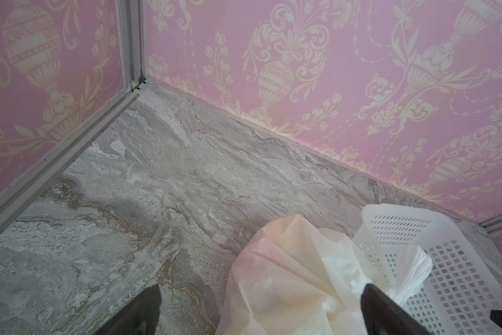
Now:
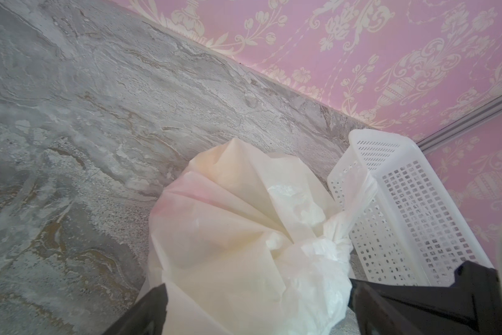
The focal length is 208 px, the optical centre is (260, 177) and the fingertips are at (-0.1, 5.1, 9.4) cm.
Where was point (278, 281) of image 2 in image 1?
out of view
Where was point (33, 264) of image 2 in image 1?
[155, 289]
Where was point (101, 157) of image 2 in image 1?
[198, 216]
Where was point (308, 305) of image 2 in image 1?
out of view
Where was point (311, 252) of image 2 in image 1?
[360, 319]
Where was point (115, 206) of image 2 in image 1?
[204, 254]
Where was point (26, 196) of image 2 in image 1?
[156, 239]
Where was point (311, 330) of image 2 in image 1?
out of view
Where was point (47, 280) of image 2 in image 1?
[161, 302]
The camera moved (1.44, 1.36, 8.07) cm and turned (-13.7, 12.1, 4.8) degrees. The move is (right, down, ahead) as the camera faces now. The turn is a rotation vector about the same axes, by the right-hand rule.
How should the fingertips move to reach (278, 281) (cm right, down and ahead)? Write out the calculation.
Match in image 1: out of view, so can't triangulate
Depth ≈ 13.4 cm
Right of the camera ≈ 1.1 cm
Down from the camera ≈ 6.3 cm
From the fingertips = (right, down, depth) - fingertips = (1.1, 6.3, 13.4) - (-0.1, 5.1, 9.4) = (1.2, 1.2, 4.0) cm
If I closed now, would that point be between the fingertips? no
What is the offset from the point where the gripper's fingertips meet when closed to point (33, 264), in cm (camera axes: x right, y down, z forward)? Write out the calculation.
Match in image 1: (155, 289)
Lens distortion: small
With the camera's turn undone = (155, 289) rotated by (13.7, -12.1, -4.8) degrees = (116, 251)
Disparity in x = 116 - 33 = 83 px
Pixels from centre = 116 - 260 = -144 px
Depth = (focal length × move right - pixels from centre × move ahead) / disparity = (208 × 1.44 - (-144) × 8.07) / 83 = (299.52 - (-1162.08)) / 83 = 1461.6 / 83 = 17.6 cm
Right of the camera ≈ -19.3 cm
Down from the camera ≈ 7.0 cm
From the fingertips = (right, down, depth) - fingertips = (-19.3, 7.0, 17.6) - (-0.1, 5.1, 9.4) = (-19.2, 1.9, 8.2) cm
If I closed now, would that point be between the fingertips? no
